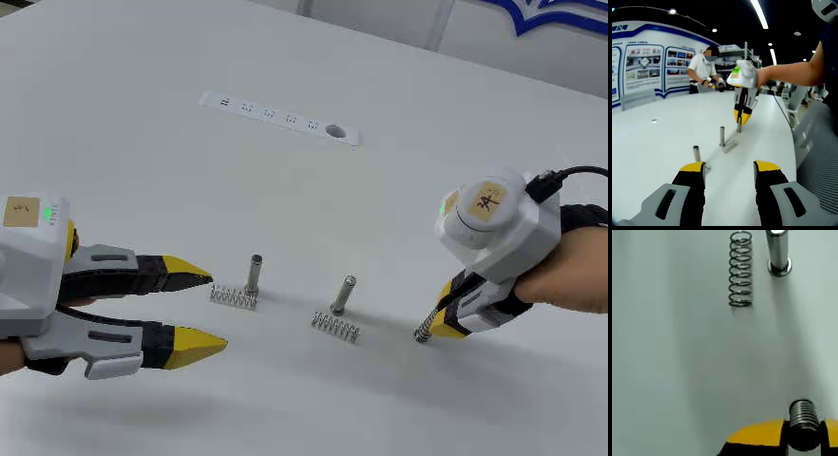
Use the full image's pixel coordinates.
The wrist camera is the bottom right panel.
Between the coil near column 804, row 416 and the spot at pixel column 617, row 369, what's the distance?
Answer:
Approximately 14.8 centimeters
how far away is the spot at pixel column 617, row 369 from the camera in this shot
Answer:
Approximately 18.7 centimeters
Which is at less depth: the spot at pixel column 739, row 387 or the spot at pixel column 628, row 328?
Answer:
The spot at pixel column 739, row 387
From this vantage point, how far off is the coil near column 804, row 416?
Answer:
Approximately 11.7 centimeters
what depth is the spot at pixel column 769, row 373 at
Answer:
Approximately 15.5 centimeters
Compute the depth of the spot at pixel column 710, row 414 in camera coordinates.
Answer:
Approximately 16.5 centimeters
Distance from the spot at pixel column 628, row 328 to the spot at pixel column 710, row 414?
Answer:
Approximately 9.1 centimeters
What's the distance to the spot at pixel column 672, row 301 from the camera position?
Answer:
Approximately 17.7 centimeters
